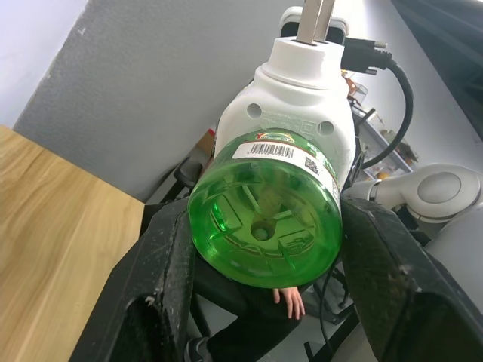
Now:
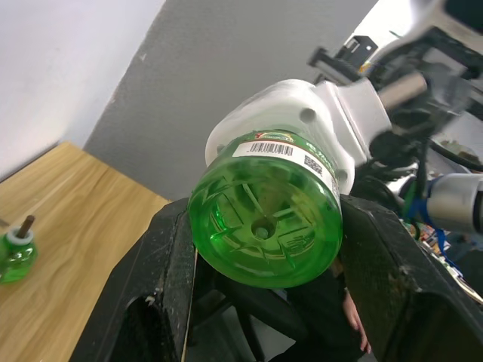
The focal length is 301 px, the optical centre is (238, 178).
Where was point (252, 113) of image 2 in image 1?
moved
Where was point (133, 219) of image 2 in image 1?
[71, 204]
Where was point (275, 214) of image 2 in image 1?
moved
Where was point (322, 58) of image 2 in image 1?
moved
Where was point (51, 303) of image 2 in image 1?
out of view
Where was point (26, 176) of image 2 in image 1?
out of view
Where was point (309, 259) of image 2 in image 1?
on the gripper
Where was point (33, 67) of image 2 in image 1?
out of view
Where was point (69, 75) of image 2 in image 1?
out of view
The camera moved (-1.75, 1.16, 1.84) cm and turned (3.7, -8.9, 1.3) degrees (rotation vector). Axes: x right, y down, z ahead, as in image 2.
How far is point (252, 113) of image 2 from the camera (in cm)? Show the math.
In image 1: it moved, so can't triangulate
Depth by eye: about 11.9 cm
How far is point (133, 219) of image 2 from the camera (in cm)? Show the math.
In image 1: (71, 204)
Lens distortion: small
With the camera's turn undone = (71, 204) rotated by (-3.7, 8.9, -1.3) degrees = (128, 224)
Disparity in x = 128 - 133 = -5 px, too small to triangulate
Depth by eye: about 47.9 cm
